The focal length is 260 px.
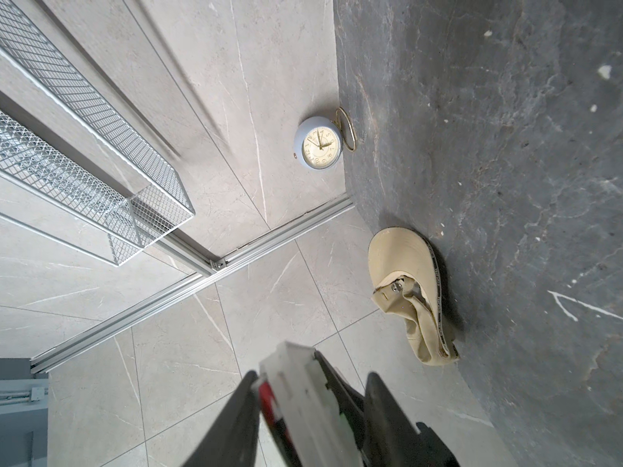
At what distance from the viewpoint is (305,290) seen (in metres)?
0.69

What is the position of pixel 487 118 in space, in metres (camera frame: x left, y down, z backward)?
(-0.131, -0.080, -0.194)

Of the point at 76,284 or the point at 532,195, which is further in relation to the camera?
the point at 76,284

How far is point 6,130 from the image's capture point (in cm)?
28.3

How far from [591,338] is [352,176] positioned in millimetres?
442

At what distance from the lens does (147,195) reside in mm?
412

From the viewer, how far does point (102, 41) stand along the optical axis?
0.29 meters

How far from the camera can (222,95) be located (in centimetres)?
39.1

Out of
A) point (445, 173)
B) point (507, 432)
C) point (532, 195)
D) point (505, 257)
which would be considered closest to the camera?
point (532, 195)

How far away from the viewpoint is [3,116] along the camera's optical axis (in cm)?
27.7

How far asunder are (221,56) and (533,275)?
420mm

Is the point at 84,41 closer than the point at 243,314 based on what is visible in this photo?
Yes

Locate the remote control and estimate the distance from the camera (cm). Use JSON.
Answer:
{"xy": [307, 400], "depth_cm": 6.9}

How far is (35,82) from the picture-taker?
19.6cm

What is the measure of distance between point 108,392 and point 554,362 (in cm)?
89.2

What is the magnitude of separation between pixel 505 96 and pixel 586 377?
8.78 inches

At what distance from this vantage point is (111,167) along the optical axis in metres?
0.40

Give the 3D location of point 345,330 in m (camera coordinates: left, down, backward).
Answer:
(-0.082, 0.220, -0.628)
